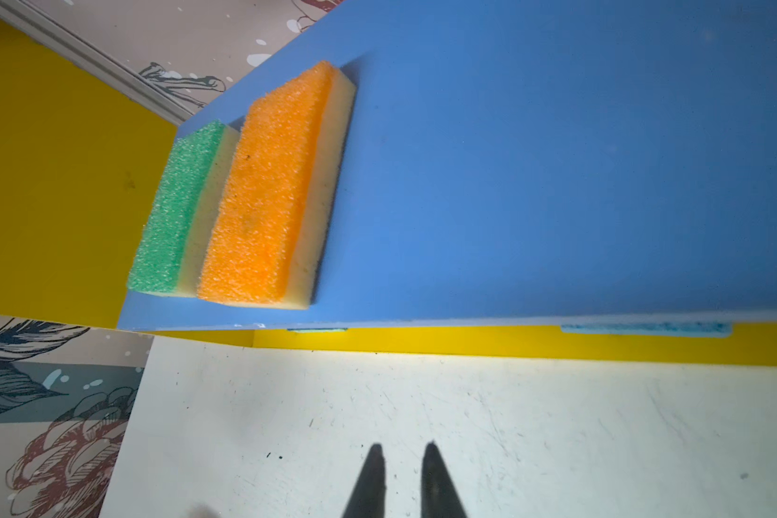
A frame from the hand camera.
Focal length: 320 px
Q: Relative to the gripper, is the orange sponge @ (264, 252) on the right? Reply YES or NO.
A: NO
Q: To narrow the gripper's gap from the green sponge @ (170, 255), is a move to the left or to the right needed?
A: Left
